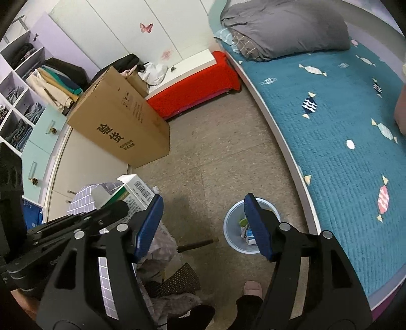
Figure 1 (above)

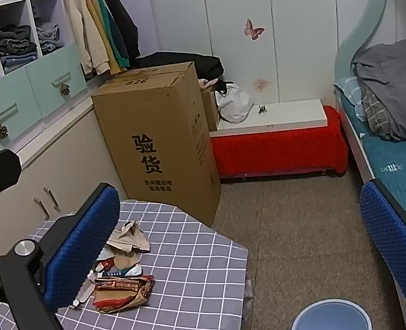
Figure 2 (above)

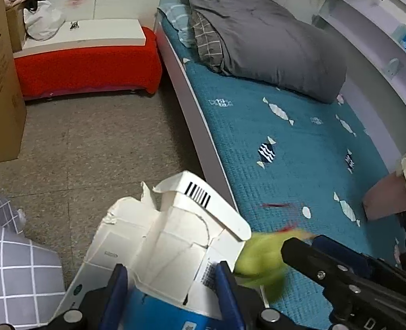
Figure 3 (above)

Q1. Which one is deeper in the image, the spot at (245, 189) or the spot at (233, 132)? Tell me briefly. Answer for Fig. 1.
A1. The spot at (233, 132) is further away.

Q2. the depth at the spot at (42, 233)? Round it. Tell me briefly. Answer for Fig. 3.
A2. Estimated at 32 inches.

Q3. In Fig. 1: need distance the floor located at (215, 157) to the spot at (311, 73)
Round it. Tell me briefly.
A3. I'd say 33 inches.

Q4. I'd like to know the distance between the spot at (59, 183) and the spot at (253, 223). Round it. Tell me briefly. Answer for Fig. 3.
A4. Around 33 inches, point to point.

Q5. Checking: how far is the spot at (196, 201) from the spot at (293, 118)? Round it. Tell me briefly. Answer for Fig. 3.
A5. approx 41 inches

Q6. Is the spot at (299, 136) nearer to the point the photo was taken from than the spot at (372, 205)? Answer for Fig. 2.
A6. no

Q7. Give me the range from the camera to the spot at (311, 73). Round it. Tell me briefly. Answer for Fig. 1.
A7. 23 inches.

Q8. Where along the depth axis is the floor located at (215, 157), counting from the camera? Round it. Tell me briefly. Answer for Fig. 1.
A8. Around 44 inches.

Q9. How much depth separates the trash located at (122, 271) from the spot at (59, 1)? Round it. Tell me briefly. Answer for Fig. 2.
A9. by 24 inches

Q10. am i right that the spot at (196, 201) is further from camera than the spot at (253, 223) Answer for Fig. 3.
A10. no

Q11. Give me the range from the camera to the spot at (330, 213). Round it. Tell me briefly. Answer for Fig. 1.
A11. I'd say 13 inches.

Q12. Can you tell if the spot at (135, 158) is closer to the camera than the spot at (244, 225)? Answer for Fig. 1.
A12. no

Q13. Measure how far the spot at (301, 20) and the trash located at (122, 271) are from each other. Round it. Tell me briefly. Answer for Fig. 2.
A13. Roughly 64 inches in a straight line.

